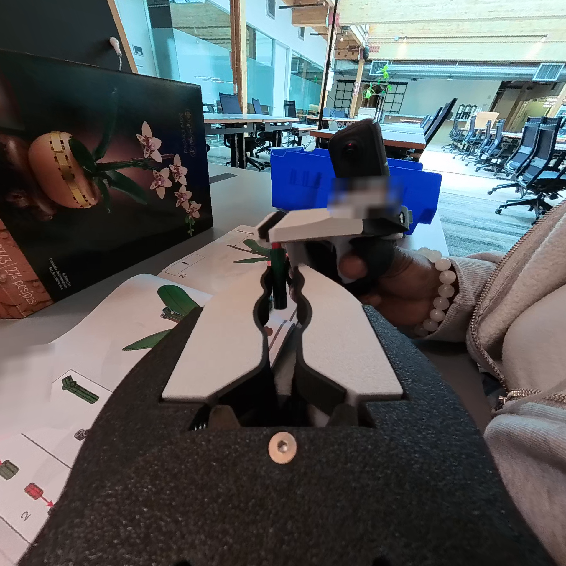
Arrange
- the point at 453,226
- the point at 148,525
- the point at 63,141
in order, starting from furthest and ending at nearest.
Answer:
the point at 453,226, the point at 63,141, the point at 148,525

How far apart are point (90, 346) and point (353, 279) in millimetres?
216

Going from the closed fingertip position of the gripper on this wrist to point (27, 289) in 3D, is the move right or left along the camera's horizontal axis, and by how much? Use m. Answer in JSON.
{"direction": "left", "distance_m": 0.228}

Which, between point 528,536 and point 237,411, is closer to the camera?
point 528,536

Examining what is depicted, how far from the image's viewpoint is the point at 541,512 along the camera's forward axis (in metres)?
0.107

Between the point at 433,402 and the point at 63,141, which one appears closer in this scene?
the point at 433,402

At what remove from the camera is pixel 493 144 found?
4440 millimetres

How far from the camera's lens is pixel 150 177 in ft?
0.919

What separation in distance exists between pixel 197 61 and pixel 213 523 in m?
6.112

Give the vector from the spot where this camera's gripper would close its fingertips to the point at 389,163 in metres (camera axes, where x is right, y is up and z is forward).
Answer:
(0.252, 0.273, 0.417)

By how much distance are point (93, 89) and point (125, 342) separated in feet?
0.728

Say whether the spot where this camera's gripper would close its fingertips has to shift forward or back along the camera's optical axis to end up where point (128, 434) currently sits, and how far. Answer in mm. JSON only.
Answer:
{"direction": "back", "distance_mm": 88}

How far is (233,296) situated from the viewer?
0.102 meters

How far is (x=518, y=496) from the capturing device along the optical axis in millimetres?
118

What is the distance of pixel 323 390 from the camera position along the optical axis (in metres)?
0.068

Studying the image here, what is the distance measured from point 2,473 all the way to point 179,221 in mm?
285

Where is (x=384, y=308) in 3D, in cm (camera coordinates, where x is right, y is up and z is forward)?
(8.6, -2.1, 20.2)

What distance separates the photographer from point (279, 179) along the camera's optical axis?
0.440 m

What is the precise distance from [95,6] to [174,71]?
18.057ft

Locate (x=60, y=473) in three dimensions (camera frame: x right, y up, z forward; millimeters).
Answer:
(-121, -104, 129)

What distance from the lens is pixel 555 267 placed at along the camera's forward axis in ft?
0.519

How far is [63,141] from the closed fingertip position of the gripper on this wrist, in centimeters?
22.4

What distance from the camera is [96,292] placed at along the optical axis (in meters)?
0.252

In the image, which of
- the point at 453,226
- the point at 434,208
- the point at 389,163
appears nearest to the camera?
the point at 434,208

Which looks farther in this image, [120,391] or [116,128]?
[116,128]

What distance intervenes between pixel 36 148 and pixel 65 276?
0.113 m

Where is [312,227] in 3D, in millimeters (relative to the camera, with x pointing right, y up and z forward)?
(15, 27, 118)
